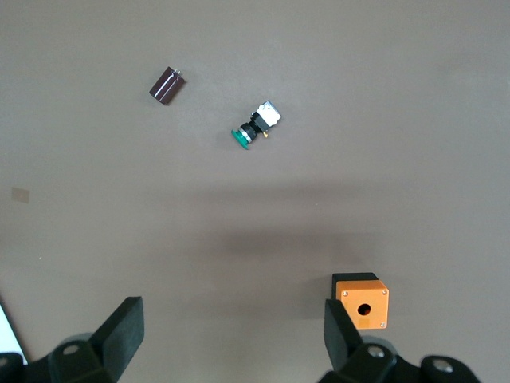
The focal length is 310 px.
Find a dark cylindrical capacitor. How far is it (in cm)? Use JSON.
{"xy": [170, 81], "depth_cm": 47.3}
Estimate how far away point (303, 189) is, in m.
0.527
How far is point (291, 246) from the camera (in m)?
0.547
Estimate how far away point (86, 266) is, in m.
0.554
